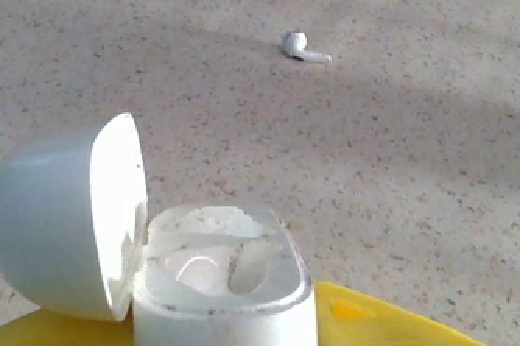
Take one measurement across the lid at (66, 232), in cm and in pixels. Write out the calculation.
True size: about 1.9 cm
Edges: (66, 134), (66, 314)
Size in pixels = 314 - 134 = 180 px
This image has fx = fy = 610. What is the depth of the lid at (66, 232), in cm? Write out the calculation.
Depth = focal length * true size / size in pixels = 610 * 1.9 / 180 = 6.4 cm
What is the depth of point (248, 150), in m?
0.331
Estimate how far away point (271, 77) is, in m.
0.379
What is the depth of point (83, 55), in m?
0.383
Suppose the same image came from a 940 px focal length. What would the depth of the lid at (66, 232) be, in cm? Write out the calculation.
Depth = focal length * true size / size in pixels = 940 * 1.9 / 180 = 9.9 cm
